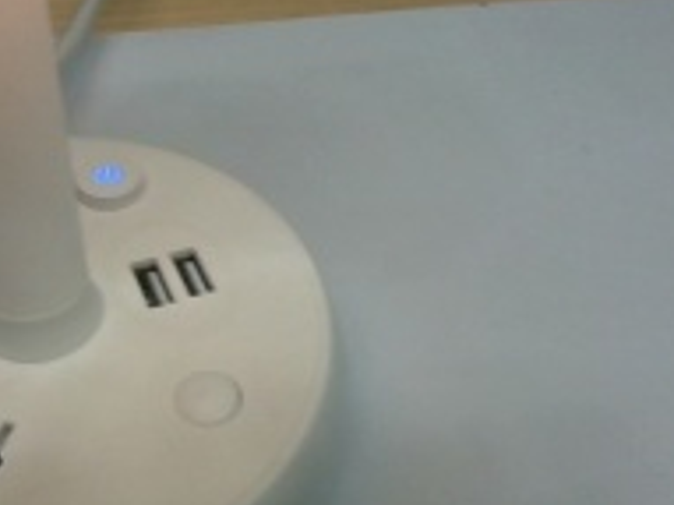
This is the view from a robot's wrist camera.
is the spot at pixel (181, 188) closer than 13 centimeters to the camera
no
